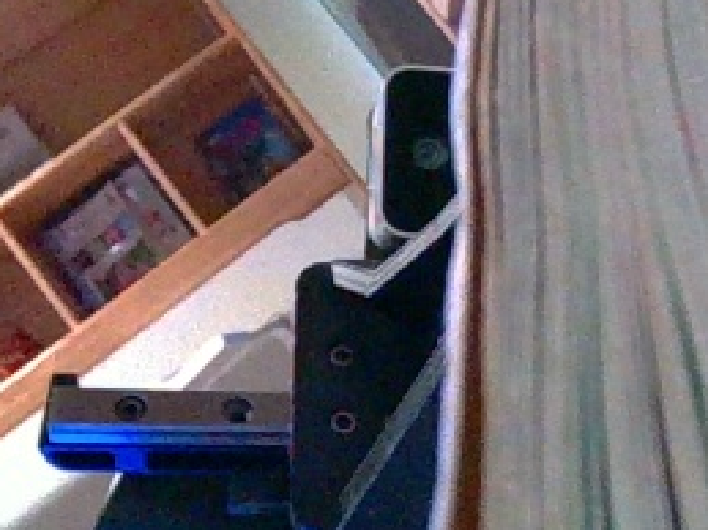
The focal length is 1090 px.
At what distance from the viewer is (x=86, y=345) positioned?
157.5 centimetres

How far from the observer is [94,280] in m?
1.72

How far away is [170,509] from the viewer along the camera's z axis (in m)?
0.27

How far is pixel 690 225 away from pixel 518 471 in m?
0.02

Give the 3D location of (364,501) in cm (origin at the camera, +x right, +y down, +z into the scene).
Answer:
(0.2, 4.5, 20.5)

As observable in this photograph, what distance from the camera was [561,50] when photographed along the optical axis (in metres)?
0.07

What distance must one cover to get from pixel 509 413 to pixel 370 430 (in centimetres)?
15.2

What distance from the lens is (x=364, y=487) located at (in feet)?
0.68

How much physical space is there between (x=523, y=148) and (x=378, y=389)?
0.15 m

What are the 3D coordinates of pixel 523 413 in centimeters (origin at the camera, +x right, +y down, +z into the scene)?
(1.1, 0.9, 6.7)

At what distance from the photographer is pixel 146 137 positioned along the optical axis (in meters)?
1.75

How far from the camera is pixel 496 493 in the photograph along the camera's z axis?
0.215 feet

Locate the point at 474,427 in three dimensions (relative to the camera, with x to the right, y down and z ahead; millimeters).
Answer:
(8, 10, 67)

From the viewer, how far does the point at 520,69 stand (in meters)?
0.07

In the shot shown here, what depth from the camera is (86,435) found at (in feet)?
0.86
